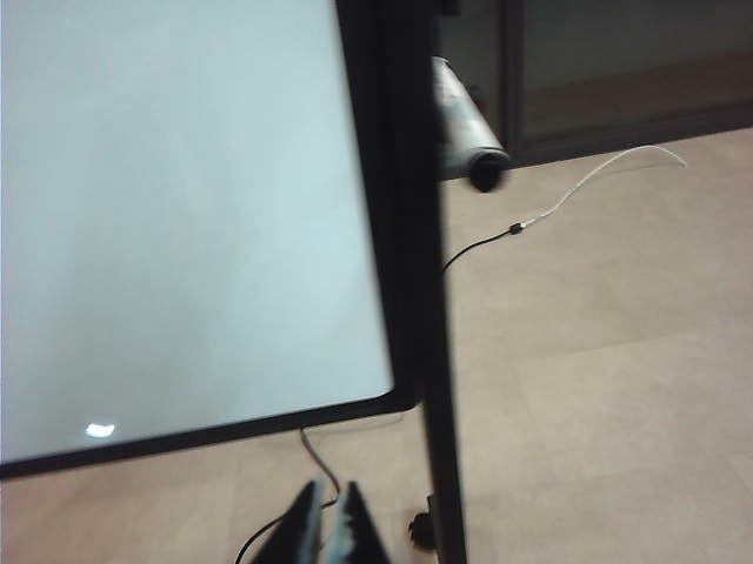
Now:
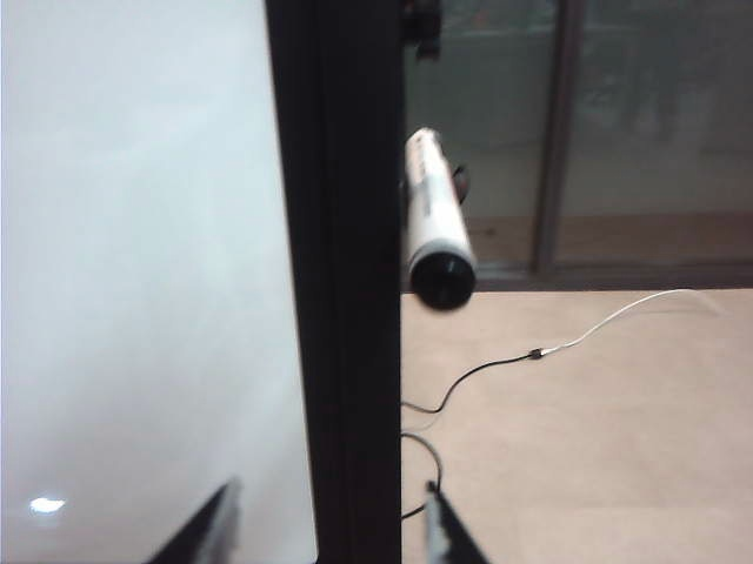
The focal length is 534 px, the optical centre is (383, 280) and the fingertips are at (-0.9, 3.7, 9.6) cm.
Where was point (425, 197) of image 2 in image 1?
[461, 116]
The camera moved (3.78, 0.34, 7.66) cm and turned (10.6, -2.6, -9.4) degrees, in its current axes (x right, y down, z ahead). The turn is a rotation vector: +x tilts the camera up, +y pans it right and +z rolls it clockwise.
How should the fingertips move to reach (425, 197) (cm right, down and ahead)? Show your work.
In image 1: (461, 116)
Lens distortion: small
Without the rotation = (461, 116) rotated by (-10.6, 2.6, 9.4) degrees = (500, 234)
Disparity in x = 500 - 425 = 75 px
Pixels from centre = 500 - 383 = 117 px
Depth = (focal length · move right - pixels from centre · move ahead) / disparity = (534 · 3.78 - 117 · 7.66) / 75 = (2018.52 - 896.22) / 75 = 1122.3 / 75 = 15.0 cm
Right of the camera = (x - centre x) · depth / focal length = (425 - 383) · 15.0 / 534 = 1.2 cm
Down from the camera = (y - centre y) · depth / focal length = (197 - 280) · 15.0 / 534 = -2.3 cm
Offset = (right, down, depth) - fingertips = (1.2, -2.3, 15.0) - (-0.9, 3.7, 9.6) = (2.1, -6.0, 5.4) cm
Would the fingertips close on that exact spot? no
